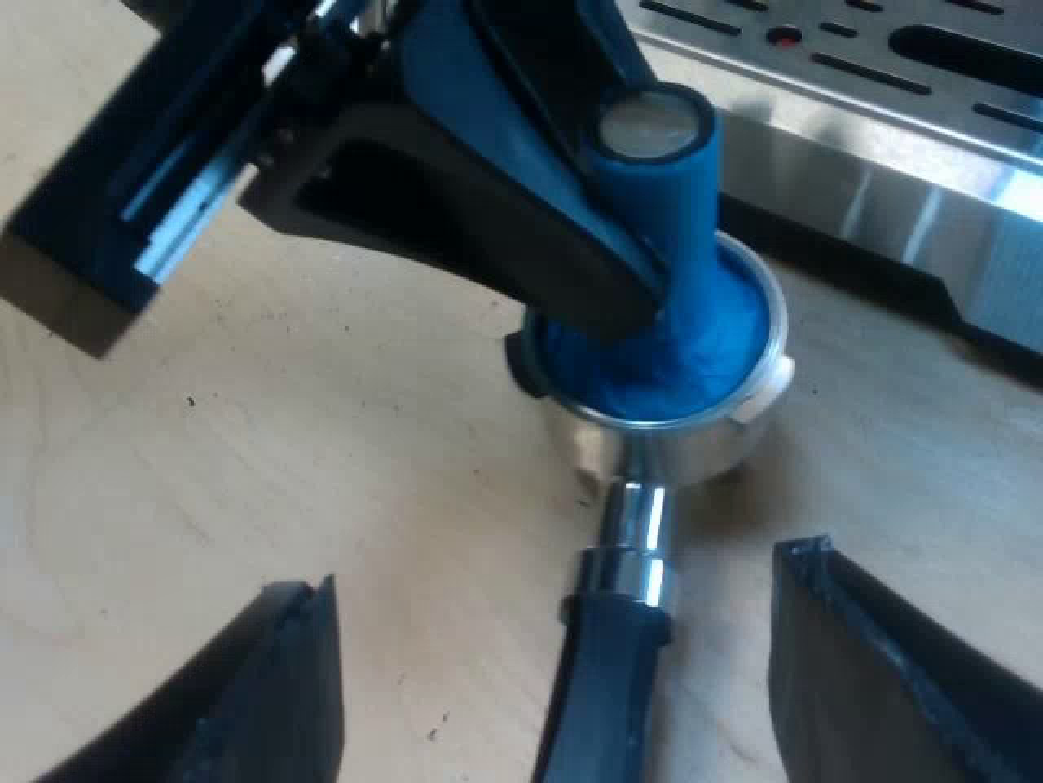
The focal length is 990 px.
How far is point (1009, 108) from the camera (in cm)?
27.0
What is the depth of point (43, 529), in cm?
29.0
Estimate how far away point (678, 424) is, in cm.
21.6
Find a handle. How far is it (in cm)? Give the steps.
Position in the image: (592, 743)
Edges: (555, 685), (648, 702)
Apparent size = sqrt((648 - 555)^2 + (702 - 685)^2) = 95 px
Real size: about 2.0 cm
Distance = focal length * real size / apparent size = 990 * 2.0 / 95 = 20.8 cm
